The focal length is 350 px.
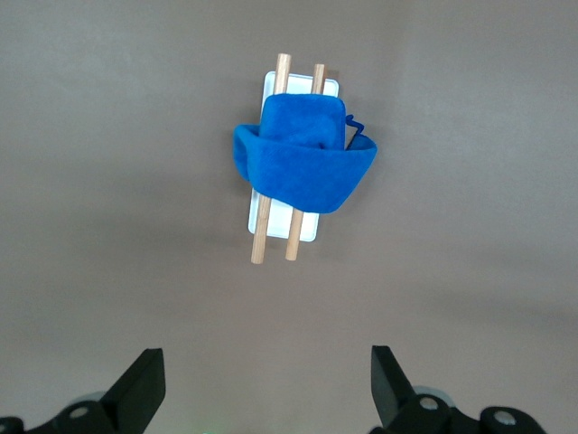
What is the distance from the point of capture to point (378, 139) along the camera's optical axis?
51.5 cm

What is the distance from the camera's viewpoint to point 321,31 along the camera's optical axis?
0.487 meters

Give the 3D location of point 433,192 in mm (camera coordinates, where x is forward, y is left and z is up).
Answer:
(528, -215, 44)

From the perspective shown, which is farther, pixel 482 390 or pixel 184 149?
pixel 482 390

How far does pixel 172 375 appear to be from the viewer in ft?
2.020

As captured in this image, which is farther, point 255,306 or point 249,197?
point 255,306

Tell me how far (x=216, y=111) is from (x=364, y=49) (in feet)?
0.753

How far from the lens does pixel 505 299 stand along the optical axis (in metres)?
0.559

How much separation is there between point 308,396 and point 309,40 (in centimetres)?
57.7

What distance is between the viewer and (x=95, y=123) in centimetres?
52.6

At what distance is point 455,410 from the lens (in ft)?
0.346

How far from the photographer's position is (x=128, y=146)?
532 millimetres

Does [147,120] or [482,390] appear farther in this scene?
[482,390]

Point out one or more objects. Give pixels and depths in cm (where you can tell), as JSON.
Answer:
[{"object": "blue towel", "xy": [303, 159], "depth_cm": 39.7}, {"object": "rack", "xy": [272, 226]}]

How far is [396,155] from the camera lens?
0.519m

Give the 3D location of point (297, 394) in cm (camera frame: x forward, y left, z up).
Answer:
(61.4, -1.0, -30.6)

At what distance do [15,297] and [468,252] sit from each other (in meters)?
0.755

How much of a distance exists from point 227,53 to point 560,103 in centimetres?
48.0
